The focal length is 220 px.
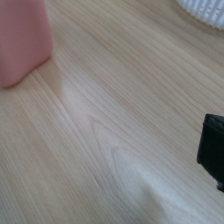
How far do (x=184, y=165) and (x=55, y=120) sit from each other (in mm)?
98

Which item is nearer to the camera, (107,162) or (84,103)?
(107,162)

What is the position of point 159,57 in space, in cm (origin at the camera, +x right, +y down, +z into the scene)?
(4.2, -5.0, 20.4)

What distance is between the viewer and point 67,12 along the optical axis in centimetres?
23.5

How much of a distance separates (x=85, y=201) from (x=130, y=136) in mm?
56

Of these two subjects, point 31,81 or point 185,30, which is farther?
point 185,30

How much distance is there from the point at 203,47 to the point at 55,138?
0.158m

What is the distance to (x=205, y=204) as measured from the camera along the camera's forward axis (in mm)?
143

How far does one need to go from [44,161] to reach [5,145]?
3.3cm

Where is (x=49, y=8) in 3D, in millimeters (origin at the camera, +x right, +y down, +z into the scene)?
(-72, -119, 237)

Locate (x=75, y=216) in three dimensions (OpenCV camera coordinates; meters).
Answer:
(-0.023, 0.065, 0.133)

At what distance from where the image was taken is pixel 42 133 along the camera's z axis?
6.27 inches

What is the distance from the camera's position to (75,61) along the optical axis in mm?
198

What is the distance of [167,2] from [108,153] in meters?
0.186

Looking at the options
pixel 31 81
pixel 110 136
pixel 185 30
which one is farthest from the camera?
pixel 185 30

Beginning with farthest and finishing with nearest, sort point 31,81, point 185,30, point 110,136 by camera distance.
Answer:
point 185,30 > point 31,81 > point 110,136

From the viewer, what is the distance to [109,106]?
17.4cm

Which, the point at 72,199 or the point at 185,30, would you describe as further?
the point at 185,30

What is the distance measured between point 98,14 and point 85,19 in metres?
0.016

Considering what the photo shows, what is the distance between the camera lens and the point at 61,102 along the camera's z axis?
0.571 feet

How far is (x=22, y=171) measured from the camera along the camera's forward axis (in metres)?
0.144

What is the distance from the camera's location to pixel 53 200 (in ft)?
0.448

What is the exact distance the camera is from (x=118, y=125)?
16.7 centimetres
